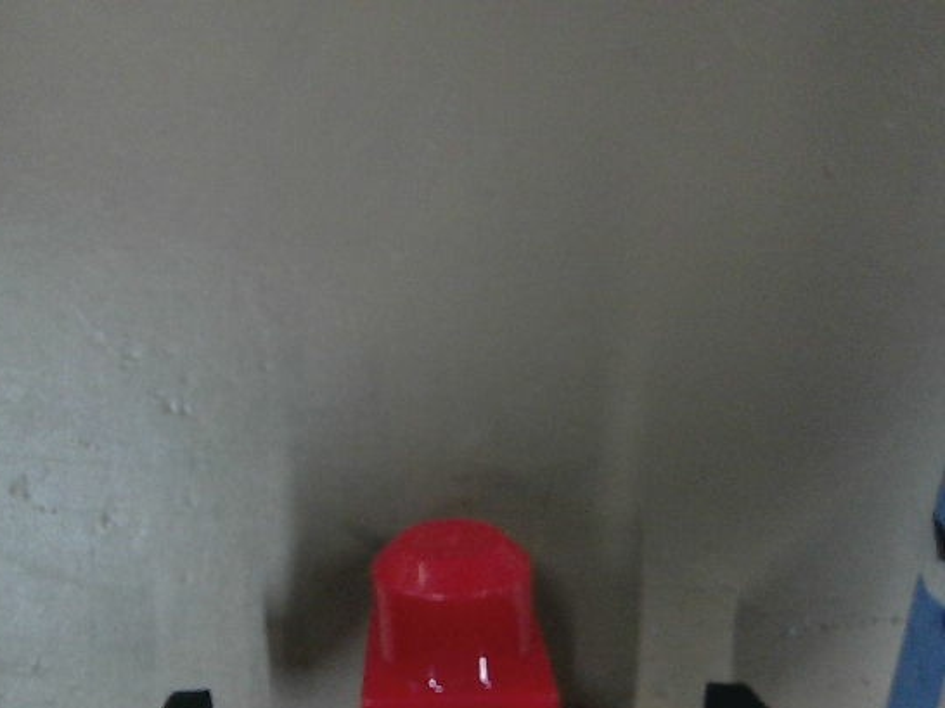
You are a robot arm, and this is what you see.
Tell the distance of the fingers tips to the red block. About 1.4 inches straight-line.
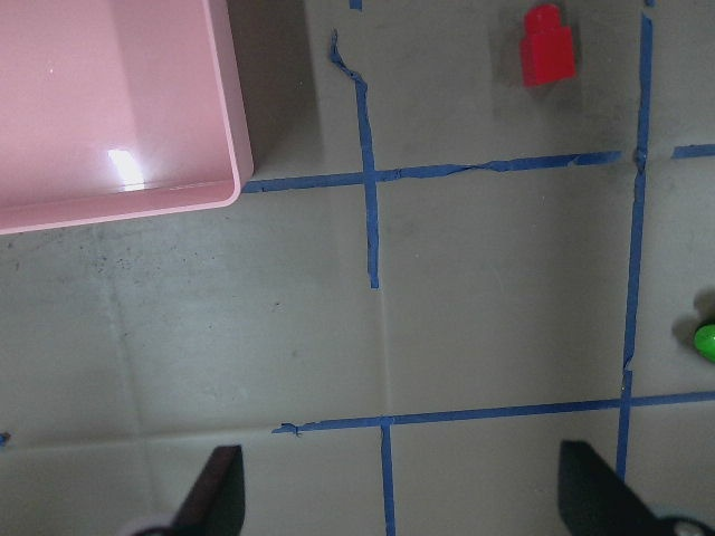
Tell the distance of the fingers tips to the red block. About 14.1 inches straight-line.
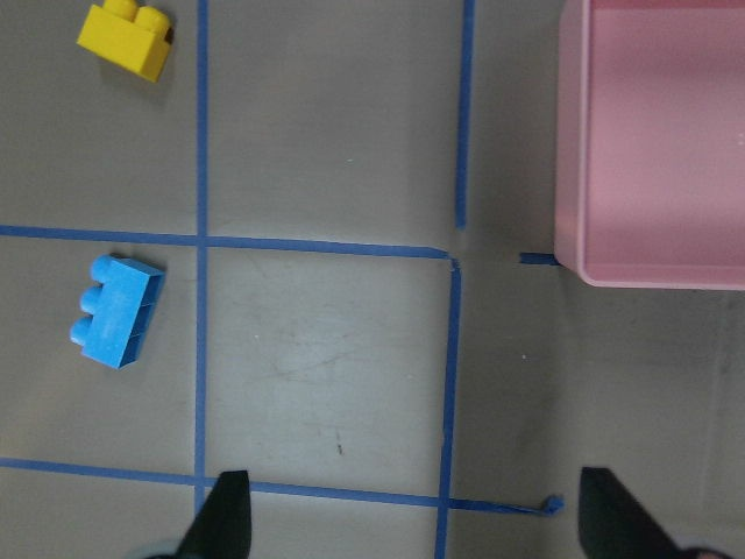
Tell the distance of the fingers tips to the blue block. About 16.2 inches straight-line.
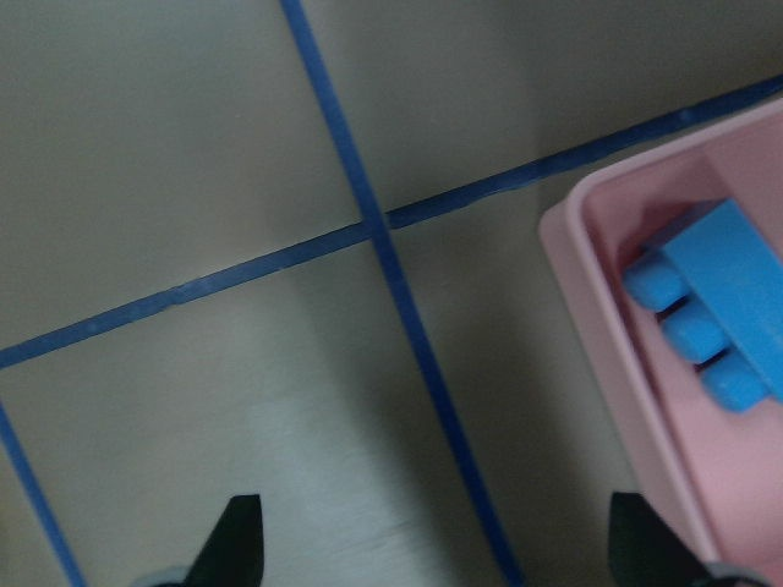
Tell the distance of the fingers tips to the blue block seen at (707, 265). About 6.9 inches straight-line.
